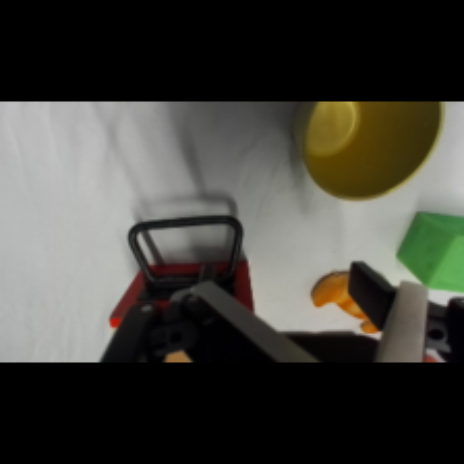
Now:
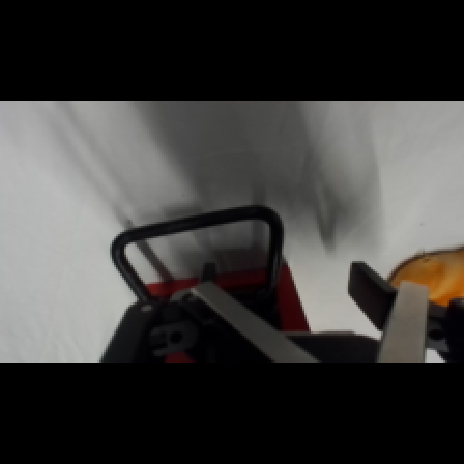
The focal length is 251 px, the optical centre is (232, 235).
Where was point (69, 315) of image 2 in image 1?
[80, 293]
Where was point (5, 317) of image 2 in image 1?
[28, 290]
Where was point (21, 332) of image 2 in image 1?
[38, 304]
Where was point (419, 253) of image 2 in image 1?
[333, 271]
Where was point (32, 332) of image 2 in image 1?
[46, 304]
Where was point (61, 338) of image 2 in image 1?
[68, 312]
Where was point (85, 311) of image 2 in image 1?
[93, 291]
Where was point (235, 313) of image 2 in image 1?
on the gripper
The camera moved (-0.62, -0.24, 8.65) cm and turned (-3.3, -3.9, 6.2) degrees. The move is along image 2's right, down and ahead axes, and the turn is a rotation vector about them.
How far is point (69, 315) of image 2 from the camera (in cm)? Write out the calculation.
Same point in image 1: (80, 293)
Lens distortion: small
With the camera's turn undone = (80, 293) rotated by (3.3, 3.9, -6.2) degrees = (110, 290)
Parallax in x = 110 - 69 = 41 px
Pixels from centre = 110 - 232 = -122 px
Depth = (focal length * move right - pixels from centre * move ahead) / parallax = (251 * (-0.62) - (-122) * 8.65) / 41 = (-155.62 - (-1055.3)) / 41 = 899.68 / 41 = 21.9 cm
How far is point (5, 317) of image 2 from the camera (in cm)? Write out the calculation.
Same point in image 1: (28, 290)
Lens distortion: small
With the camera's turn undone = (28, 290) rotated by (3.3, 3.9, -6.2) degrees = (63, 292)
Parallax in x = 63 - 5 = 58 px
Pixels from centre = 63 - 232 = -169 px
Depth = (focal length * move right - pixels from centre * move ahead) / parallax = (251 * (-0.62) - (-169) * 8.65) / 58 = (-155.62 - (-1461.85)) / 58 = 1306.23 / 58 = 22.5 cm
